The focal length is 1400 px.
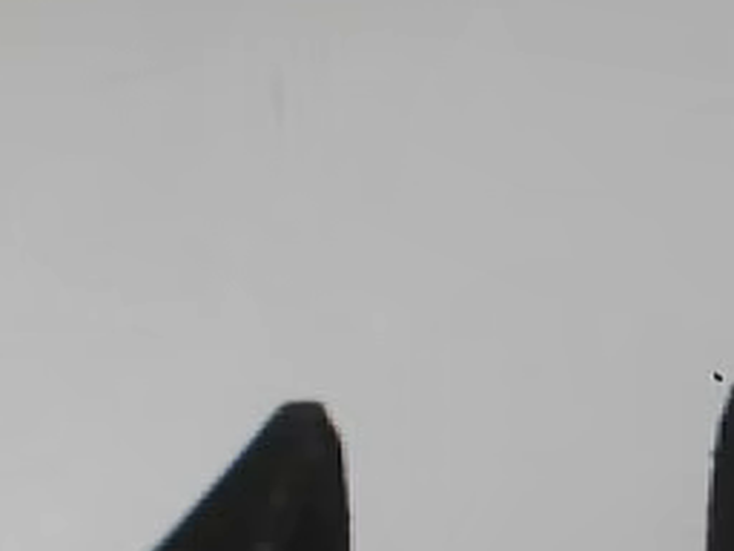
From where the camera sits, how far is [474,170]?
1.426 feet

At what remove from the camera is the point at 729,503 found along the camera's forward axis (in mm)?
109

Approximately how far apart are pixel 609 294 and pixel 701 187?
5.1 centimetres

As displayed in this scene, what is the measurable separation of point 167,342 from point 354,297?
0.173 feet

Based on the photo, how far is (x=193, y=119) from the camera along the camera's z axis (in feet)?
1.477

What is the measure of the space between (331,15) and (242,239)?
9.6cm

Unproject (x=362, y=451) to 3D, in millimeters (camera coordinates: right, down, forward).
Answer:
(-1, 47, 380)

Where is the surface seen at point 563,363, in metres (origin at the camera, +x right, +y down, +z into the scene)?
(0.055, 0.025, 0.394)

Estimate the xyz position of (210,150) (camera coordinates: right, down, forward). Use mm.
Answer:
(-48, -39, 443)

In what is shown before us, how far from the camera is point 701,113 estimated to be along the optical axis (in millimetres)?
445

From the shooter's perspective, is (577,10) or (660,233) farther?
(577,10)

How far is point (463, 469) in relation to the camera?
0.376 meters

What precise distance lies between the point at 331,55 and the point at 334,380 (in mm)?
124

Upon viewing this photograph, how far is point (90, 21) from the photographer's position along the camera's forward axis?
47.6 centimetres

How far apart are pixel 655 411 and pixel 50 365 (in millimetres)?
166

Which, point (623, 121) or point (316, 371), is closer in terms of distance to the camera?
point (316, 371)

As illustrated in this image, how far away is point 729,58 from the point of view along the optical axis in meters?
0.459

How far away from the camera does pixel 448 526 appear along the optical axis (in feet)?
1.205

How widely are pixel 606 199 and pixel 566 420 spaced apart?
79mm

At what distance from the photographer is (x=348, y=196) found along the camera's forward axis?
0.431 meters

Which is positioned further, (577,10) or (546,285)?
(577,10)
